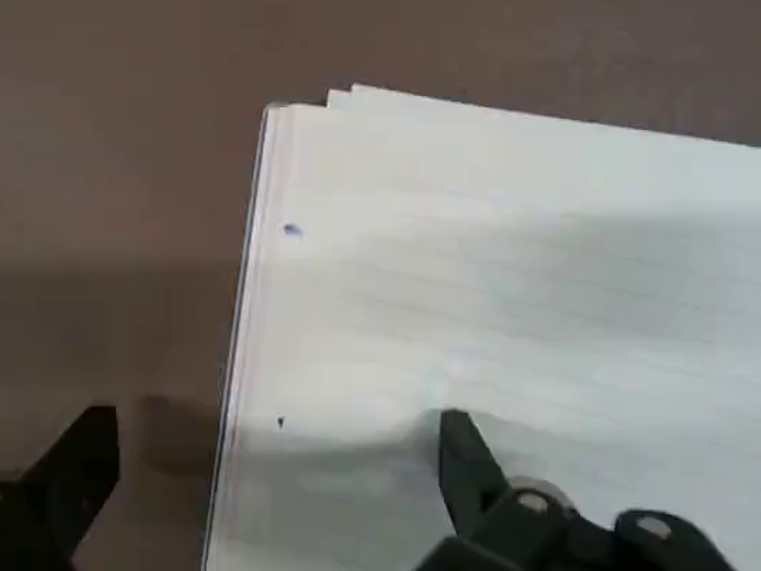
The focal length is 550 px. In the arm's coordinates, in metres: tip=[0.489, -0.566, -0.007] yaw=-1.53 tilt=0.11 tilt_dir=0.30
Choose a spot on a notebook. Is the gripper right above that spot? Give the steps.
Notebook: at (542, 274)
Going straight down, the gripper lands at: (281, 417)
Gap right in the image: about 0.069 m
Gap up in the image: about 0.041 m
Image right, in the arm's axes = (cos(yaw), sin(yaw)) = (cos(-1.53), sin(-1.53)) = (0.041, -0.999)
Image up, in the arm's axes = (-sin(yaw), cos(yaw)) = (0.999, 0.041)
Move = gap right * image right + gap up * image up = 0.069 * (0.041, -0.999) + 0.041 * (0.999, 0.041) = (0.044, -0.067) m
Goal = tip + move = (0.489, -0.566) + (0.044, -0.067) = (0.533, -0.633) m
Distance to move = sqrt(0.044^2 + (-0.067)^2) = 0.080 m
Lined up (within 0.02 m)? 0.080 >= 0.02, so no
